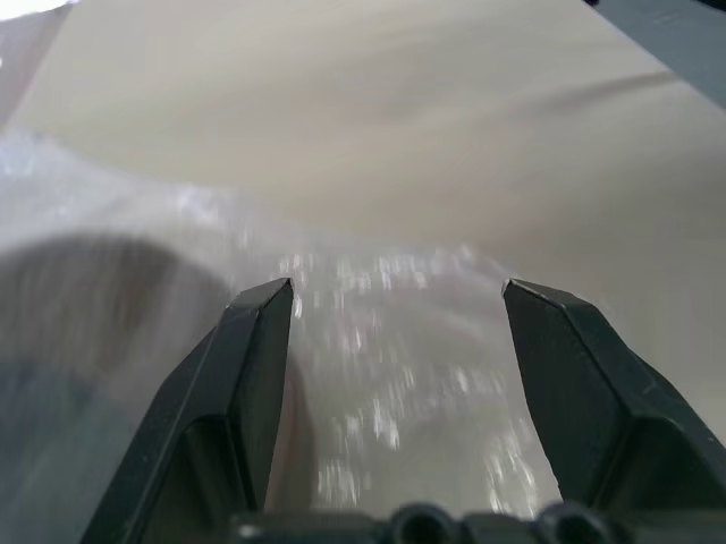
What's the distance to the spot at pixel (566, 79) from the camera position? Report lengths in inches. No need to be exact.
Close to 9 in.
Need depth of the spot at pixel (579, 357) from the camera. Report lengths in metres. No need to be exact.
Somewhere near 0.07 m.
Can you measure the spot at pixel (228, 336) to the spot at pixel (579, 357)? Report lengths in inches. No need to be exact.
Looks like 2 in.
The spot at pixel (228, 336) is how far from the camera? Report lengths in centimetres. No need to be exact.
Close to 7 cm.
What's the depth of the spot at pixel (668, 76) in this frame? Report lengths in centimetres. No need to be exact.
Roughly 21 cm from the viewpoint.
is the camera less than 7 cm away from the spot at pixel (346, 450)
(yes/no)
no
